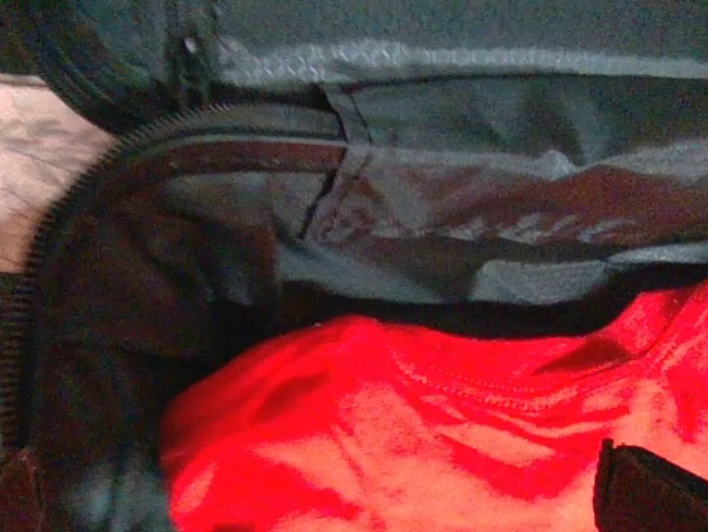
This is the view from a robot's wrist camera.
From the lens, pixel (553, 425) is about 22 centimeters away.
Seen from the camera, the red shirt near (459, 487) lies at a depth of 19 centimeters.
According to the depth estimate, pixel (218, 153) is 15 centimeters from the camera.
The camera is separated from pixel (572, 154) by 20 centimeters.
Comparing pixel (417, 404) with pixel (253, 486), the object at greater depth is pixel (417, 404).
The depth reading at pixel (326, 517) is 16 centimeters.
